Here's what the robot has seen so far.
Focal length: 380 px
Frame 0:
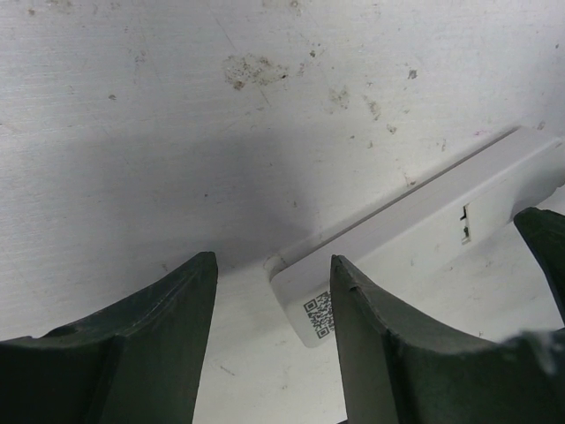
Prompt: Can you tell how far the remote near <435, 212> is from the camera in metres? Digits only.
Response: 0.161

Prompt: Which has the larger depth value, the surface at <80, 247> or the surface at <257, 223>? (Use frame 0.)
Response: surface at <257, 223>

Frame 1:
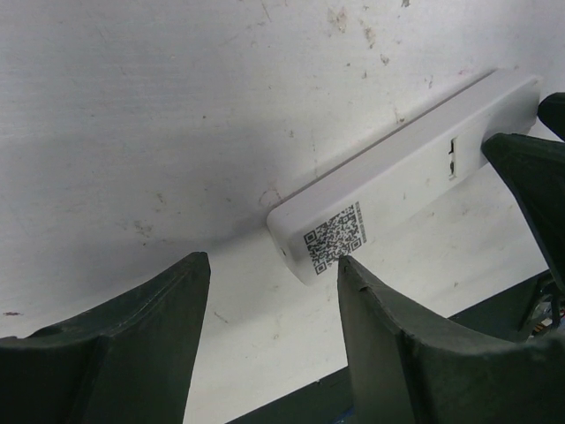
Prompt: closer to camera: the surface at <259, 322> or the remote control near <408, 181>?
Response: remote control near <408, 181>

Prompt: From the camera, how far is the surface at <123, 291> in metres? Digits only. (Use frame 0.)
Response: 0.144

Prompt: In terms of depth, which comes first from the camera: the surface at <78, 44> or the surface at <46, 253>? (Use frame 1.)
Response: surface at <78, 44>

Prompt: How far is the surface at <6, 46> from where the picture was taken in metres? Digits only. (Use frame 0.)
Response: 0.098

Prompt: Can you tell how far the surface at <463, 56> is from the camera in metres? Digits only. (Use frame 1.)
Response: 0.181

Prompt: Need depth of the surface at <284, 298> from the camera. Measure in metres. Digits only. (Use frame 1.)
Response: 0.199

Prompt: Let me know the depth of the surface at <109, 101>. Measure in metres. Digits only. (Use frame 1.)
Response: 0.116

